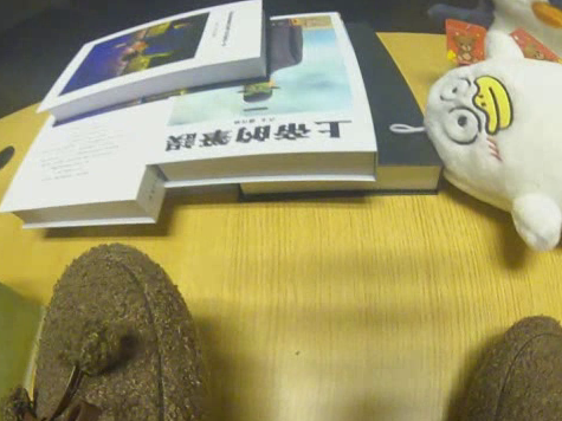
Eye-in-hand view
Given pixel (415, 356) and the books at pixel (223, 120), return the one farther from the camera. The books at pixel (223, 120)
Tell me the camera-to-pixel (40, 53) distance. 20.4 inches
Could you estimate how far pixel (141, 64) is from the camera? 13.5 inches
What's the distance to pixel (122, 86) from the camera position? 13.0 inches
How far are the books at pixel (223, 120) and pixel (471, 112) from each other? 7.4 inches
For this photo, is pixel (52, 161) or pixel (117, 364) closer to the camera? Pixel (117, 364)
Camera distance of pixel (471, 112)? 9.7 inches
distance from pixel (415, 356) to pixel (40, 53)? 27.4 inches
